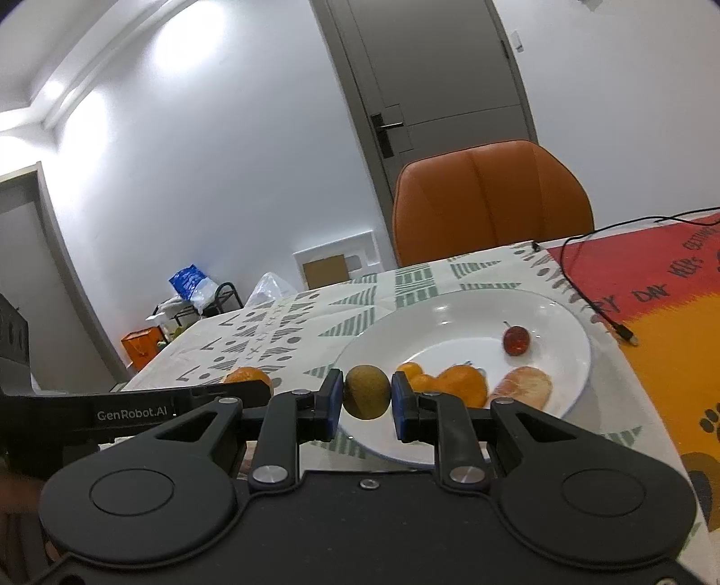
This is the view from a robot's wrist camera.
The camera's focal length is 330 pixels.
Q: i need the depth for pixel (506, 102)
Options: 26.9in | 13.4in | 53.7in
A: 53.7in
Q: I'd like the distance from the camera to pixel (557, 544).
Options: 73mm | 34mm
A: 34mm
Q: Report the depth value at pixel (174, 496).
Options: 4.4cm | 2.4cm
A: 4.4cm
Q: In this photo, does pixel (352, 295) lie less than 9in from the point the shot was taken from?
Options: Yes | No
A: No
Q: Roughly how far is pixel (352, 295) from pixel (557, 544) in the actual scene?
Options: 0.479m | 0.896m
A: 0.479m
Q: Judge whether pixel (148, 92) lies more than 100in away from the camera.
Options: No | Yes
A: No
